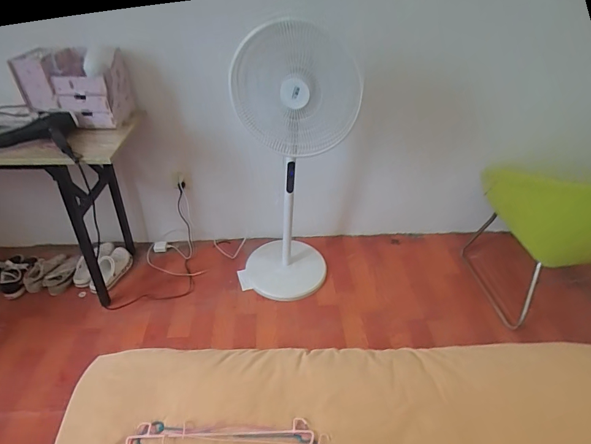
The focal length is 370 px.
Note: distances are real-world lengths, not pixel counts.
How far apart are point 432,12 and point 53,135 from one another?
3.974ft

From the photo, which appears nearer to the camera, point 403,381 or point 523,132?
point 403,381

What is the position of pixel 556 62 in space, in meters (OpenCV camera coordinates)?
(0.738, -0.450, 1.040)

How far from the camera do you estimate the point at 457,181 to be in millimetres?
1600

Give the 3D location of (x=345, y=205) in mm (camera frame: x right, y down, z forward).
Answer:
(231, -78, 1704)

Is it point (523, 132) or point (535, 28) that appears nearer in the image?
point (535, 28)

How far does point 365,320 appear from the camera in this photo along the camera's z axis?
5.178 feet

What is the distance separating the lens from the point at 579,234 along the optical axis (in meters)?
1.268

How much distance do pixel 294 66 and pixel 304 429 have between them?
36.88 inches

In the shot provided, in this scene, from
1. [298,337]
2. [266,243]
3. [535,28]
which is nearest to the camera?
[535,28]

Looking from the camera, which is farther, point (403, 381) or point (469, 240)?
point (469, 240)

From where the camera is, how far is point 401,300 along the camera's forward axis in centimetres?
164.8

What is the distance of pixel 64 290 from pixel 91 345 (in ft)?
1.060

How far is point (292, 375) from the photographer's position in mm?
903

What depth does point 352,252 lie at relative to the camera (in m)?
1.841

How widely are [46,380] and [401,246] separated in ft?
5.312

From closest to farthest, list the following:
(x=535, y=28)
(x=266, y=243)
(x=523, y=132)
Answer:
1. (x=535, y=28)
2. (x=523, y=132)
3. (x=266, y=243)

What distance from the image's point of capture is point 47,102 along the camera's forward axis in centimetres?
125.4

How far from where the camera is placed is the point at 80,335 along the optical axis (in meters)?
1.449

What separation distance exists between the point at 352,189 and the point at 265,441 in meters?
1.054

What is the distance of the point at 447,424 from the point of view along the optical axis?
806 mm

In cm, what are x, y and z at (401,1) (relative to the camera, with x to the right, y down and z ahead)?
(27.2, -56.7, 94.7)

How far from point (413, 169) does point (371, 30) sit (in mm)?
691
